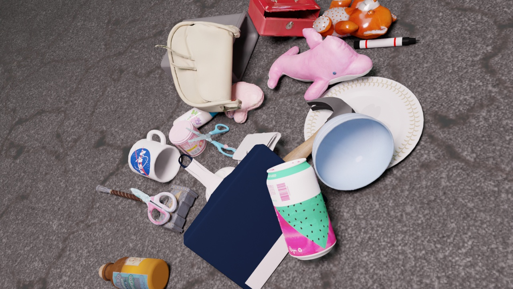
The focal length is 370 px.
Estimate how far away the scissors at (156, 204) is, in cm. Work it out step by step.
Edge pixels: (130, 188), (169, 220)
Actual size parallel to the image plane ~ 11.5 cm
Size in the image = sqrt((169 - 130)**2 + (220 - 188)**2) = 50 px
Depth = focal length * actual size / size in the image = 370 * 11.5 / 50 = 85.1 cm
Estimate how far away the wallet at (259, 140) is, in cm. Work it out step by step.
Edge pixels: (233, 154), (281, 136)
Actual size parallel to the image plane ~ 11.3 cm
Size in the image = sqrt((281 - 233)**2 + (154 - 136)**2) = 51 px
Depth = focal length * actual size / size in the image = 370 * 11.3 / 51 = 82.0 cm
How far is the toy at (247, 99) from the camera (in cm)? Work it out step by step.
Edge pixels: (250, 83), (239, 123)
Actual size parallel to the image plane ~ 10.4 cm
Size in the image = sqrt((250 - 239)**2 + (123 - 83)**2) = 41 px
Depth = focal length * actual size / size in the image = 370 * 10.4 / 41 = 93.9 cm
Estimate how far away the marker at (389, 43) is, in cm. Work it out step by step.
Edge pixels: (353, 44), (418, 40)
Actual size parallel to the image plane ~ 15.2 cm
Size in the image = sqrt((418 - 353)**2 + (44 - 40)**2) = 65 px
Depth = focal length * actual size / size in the image = 370 * 15.2 / 65 = 86.5 cm
